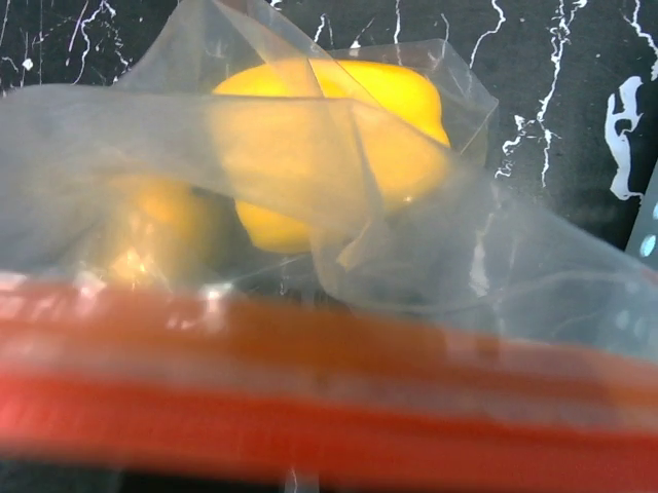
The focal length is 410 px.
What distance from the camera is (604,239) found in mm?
177

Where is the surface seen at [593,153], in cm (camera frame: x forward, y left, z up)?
(17.5, -11.5, 4.2)

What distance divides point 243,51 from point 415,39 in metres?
0.086

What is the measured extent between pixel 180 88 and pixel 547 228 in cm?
19.7

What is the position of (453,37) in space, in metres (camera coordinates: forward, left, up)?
(0.184, -0.057, 0.098)

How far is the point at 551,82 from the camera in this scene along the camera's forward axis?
0.177 metres

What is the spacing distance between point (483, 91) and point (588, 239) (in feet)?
0.267

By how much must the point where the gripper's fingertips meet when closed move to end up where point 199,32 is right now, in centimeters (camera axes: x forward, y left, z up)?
(5.9, 5.9, 13.0)

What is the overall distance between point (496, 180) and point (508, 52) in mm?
57

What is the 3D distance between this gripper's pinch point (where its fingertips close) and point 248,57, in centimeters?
13.3

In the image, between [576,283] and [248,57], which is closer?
[576,283]

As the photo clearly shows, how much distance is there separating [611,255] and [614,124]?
0.057 metres

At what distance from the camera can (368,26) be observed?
192 mm

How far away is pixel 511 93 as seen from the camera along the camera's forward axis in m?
0.180

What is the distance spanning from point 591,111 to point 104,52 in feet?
0.809

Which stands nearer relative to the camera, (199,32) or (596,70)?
(596,70)

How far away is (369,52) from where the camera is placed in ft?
0.630

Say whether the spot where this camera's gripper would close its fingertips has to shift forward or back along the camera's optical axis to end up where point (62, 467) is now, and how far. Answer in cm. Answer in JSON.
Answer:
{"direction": "back", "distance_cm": 12.0}

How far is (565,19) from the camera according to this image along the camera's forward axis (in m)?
0.175

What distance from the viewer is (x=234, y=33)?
20.5 centimetres

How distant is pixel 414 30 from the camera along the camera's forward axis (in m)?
0.188

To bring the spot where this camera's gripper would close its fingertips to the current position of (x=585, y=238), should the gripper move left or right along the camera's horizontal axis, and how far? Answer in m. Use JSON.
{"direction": "right", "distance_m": 0.123}

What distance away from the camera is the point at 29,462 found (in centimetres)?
2.9

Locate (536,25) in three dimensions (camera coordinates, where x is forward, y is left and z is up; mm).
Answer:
(178, -92, 100)

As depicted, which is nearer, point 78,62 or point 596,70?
point 596,70
